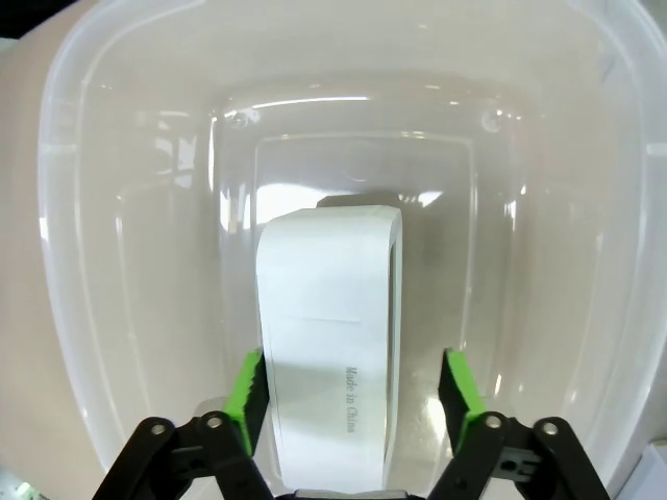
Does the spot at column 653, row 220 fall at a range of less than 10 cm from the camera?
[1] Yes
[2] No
[2] No
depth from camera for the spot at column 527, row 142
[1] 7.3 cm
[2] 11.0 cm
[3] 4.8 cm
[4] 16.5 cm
[4] 16.5 cm
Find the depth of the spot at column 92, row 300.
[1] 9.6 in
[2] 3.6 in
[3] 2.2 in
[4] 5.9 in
[1] 9.6 in
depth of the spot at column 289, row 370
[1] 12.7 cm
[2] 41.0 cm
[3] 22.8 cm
[1] 12.7 cm
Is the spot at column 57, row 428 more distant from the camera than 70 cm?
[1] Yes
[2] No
[2] No
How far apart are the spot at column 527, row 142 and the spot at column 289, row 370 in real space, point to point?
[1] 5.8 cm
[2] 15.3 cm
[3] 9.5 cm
[2] 15.3 cm
